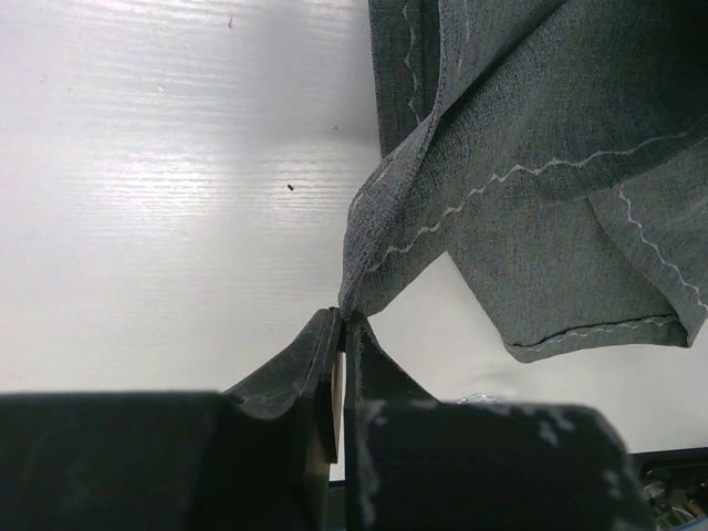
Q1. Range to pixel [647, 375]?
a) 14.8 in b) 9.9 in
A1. a)

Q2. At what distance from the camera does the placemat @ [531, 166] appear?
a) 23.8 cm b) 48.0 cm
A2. a)

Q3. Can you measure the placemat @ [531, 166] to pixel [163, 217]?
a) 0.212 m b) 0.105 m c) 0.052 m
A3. a)

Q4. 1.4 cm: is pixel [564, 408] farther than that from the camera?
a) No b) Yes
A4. b)

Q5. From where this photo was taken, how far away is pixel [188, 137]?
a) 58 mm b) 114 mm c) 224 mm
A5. c)

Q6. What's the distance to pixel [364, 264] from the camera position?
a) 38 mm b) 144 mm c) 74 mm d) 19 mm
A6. b)

